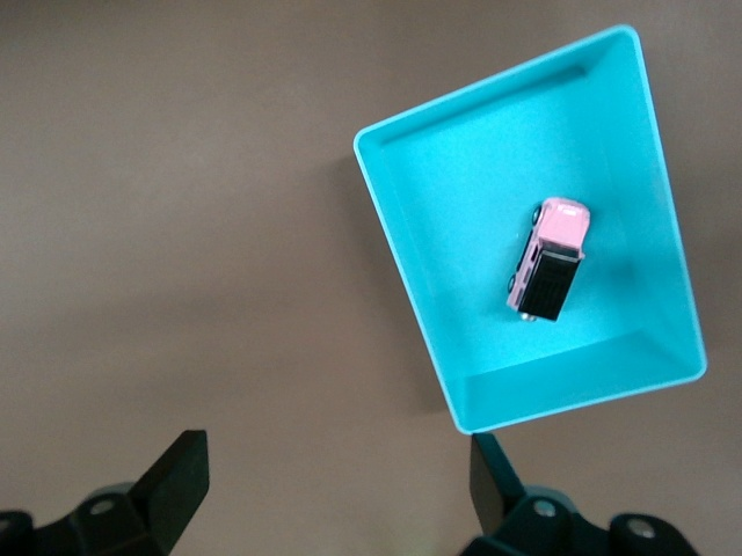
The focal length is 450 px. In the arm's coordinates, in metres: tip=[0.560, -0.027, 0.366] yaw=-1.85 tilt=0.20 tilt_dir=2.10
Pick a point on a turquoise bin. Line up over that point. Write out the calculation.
Turquoise bin: pixel (400, 239)
Where the gripper would land: (399, 268)
Gap right in the picture ~ -0.002 m
Gap up in the picture ~ 0.020 m
Picture right, in the arm's axes = (cos(yaw), sin(yaw)) = (cos(-1.85), sin(-1.85)) = (-0.276, -0.961)
Picture up, in the arm's axes = (-sin(yaw), cos(yaw)) = (0.961, -0.276)
Move = gap right * picture right + gap up * picture up = -0.002 * (-0.276, -0.961) + 0.020 * (0.961, -0.276) = (0.020, -0.004) m
New position = tip + move = (0.560, -0.027) + (0.020, -0.004) = (0.580, -0.031) m
Length of the move = sqrt(0.020**2 + (-0.004)**2) = 0.02040 m
Already lined up (within 0.02 m)? 0.02040 >= 0.02, so no
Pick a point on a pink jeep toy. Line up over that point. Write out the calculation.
Pink jeep toy: pixel (547, 257)
Where the gripper would land: (399, 268)
Gap right in the picture ~ 0.146 m
Gap up in the picture ~ 0.003 m
Picture right, in the arm's axes = (cos(yaw), sin(yaw)) = (cos(-1.85), sin(-1.85)) = (-0.276, -0.961)
Picture up, in the arm's axes = (-sin(yaw), cos(yaw)) = (0.961, -0.276)
Move = gap right * picture right + gap up * picture up = 0.146 * (-0.276, -0.961) + 0.003 * (0.961, -0.276) = (-0.037, -0.141) m
New position = tip + move = (0.560, -0.027) + (-0.037, -0.141) = (0.523, -0.168) m
Length of the move = sqrt((-0.037)**2 + (-0.141)**2) = 0.146 m
Already lined up (within 0.02 m)? 0.146 >= 0.02, so no
